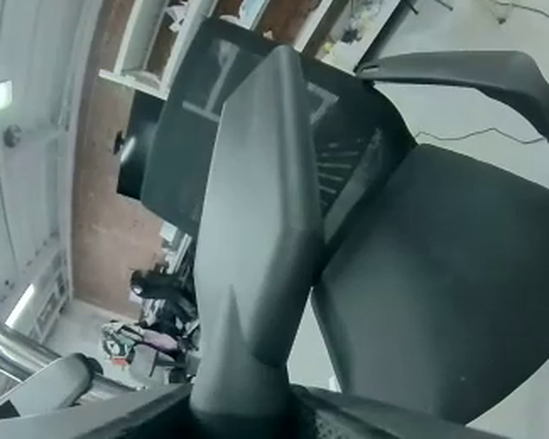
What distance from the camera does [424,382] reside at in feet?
1.058

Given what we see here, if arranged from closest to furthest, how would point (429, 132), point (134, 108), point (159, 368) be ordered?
1. point (429, 132)
2. point (159, 368)
3. point (134, 108)

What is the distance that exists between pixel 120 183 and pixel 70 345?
3.924 meters

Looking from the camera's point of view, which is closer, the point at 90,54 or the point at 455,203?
the point at 455,203

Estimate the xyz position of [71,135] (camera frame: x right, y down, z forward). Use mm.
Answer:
(-2625, -1218, 2775)

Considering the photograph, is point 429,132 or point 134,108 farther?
point 134,108

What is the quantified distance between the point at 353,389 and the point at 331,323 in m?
0.170

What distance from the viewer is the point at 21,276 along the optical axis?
2807mm

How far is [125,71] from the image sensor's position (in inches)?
81.62

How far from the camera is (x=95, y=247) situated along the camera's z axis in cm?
383.8

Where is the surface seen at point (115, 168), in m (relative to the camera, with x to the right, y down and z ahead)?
(-2.149, -0.774, 3.140)

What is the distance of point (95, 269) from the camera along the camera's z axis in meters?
4.114

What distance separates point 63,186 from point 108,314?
10.436 feet

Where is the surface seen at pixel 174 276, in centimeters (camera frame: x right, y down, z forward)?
(-121.6, 67.6, 291.2)

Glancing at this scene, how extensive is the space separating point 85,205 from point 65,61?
82.49 inches

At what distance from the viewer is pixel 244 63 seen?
515mm

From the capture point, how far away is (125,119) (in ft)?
9.224

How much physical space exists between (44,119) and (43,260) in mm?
2348

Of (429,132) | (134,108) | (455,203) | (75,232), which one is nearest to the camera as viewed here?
(455,203)

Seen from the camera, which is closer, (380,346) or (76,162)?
(380,346)

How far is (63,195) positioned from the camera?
10.581 ft

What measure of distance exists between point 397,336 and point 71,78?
3838mm

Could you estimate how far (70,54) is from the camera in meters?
2.423
